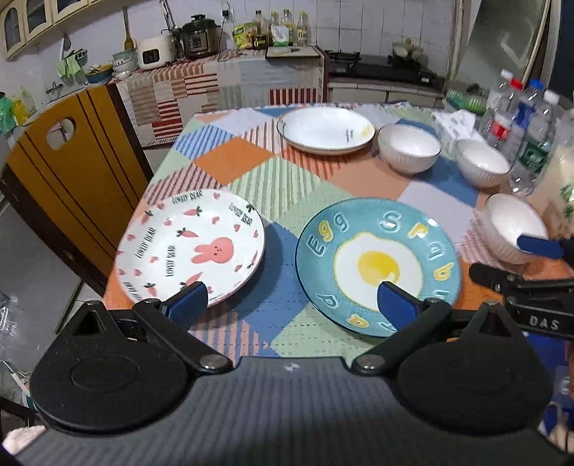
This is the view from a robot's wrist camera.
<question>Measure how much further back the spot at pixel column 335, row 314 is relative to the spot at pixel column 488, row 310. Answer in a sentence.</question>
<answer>My estimate is 182 mm.</answer>
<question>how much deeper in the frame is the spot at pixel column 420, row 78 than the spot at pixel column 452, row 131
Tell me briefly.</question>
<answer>Close to 805 mm.</answer>
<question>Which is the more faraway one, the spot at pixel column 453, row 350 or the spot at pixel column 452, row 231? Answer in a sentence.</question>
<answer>The more distant is the spot at pixel column 452, row 231.</answer>
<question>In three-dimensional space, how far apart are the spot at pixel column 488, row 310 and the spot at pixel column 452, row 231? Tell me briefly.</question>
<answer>approx 329 mm</answer>
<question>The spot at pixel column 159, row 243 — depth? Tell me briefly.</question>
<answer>Approximately 345 mm.</answer>
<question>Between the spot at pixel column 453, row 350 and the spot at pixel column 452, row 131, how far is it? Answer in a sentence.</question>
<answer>They're about 575 mm apart.</answer>
